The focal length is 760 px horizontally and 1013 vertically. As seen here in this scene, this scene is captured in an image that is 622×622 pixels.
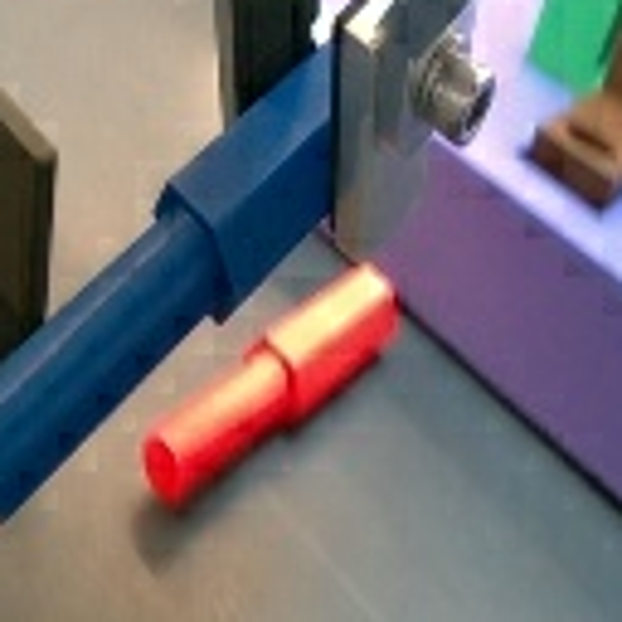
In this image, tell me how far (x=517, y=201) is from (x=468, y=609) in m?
0.100

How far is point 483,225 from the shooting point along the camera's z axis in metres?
0.259

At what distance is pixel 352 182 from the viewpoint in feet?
0.463

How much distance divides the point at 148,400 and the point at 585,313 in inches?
5.40

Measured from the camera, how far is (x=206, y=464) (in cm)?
19.7

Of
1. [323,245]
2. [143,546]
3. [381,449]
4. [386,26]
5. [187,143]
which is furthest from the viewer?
[187,143]

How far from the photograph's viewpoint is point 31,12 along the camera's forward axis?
1.192 ft

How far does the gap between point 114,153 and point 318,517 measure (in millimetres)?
152

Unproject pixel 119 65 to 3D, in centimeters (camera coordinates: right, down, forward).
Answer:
(-9.0, -8.7, 35.3)

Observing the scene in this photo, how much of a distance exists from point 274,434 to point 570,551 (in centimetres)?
9.5

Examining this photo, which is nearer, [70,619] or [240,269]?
[240,269]

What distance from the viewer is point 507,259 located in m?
0.255

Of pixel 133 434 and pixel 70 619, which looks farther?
pixel 133 434

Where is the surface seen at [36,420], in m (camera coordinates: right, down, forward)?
(-0.045, 0.013, 0.121)

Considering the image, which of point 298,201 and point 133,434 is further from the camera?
point 133,434

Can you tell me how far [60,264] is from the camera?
9.84 inches

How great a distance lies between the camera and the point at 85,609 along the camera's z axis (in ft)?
0.572

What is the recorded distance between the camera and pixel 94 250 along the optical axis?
26.0cm

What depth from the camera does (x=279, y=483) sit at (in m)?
0.217

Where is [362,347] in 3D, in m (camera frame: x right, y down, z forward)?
(0.016, 0.009, 0.246)

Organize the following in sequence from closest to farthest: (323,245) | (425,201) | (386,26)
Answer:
(386,26) < (425,201) < (323,245)

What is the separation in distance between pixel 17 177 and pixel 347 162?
4.22 inches
